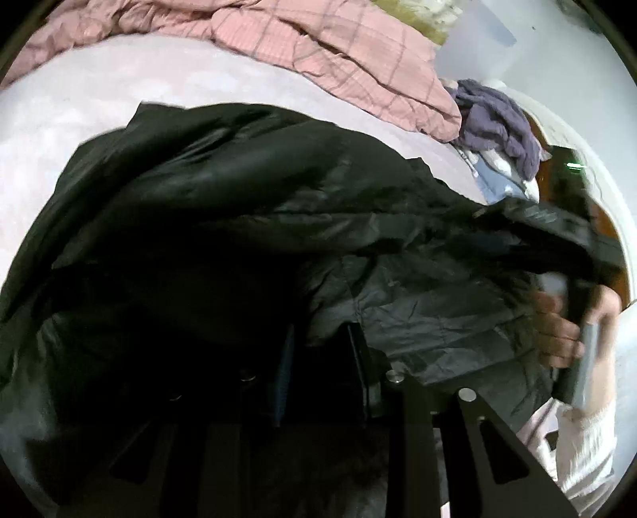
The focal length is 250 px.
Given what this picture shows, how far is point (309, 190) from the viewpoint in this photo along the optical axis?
0.452ft

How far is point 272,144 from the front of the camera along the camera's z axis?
0.405 feet

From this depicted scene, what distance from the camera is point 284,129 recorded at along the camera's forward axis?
13.4cm

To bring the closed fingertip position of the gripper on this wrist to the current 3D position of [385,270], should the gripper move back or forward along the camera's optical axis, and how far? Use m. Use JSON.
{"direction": "forward", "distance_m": 0.025}

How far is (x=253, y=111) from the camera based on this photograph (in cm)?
13.6

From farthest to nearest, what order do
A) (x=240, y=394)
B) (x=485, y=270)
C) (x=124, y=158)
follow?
(x=485, y=270) > (x=124, y=158) > (x=240, y=394)

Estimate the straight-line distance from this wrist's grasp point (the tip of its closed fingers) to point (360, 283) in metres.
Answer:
0.039

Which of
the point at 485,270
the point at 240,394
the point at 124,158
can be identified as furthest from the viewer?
the point at 485,270

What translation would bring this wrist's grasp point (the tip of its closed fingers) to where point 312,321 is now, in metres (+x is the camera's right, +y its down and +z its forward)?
(-0.002, -0.005, -0.003)

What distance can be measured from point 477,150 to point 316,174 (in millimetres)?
803

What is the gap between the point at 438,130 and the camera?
1.834 ft

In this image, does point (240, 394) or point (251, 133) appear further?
point (251, 133)

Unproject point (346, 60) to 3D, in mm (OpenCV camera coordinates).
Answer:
(64, -442, 387)

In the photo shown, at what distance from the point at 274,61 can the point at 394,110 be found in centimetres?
29.5

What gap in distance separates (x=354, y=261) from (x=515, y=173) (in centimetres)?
81.8

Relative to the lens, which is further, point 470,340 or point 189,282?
point 470,340

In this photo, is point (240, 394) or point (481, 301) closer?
point (240, 394)

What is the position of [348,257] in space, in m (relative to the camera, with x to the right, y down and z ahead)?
(0.020, -0.006, 0.153)

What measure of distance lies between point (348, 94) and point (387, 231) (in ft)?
1.424

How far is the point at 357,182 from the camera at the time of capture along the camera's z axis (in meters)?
0.145

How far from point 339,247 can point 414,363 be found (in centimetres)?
8.4

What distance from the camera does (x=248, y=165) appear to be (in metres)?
0.117

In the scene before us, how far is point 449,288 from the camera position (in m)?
0.162

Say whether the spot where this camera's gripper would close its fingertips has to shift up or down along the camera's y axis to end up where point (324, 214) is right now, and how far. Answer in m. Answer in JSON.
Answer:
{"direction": "up", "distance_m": 0.065}

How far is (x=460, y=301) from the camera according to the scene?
0.517ft

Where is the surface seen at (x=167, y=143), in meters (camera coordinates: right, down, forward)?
(-0.087, -0.071, 0.109)

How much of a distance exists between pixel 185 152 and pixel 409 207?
0.157 metres
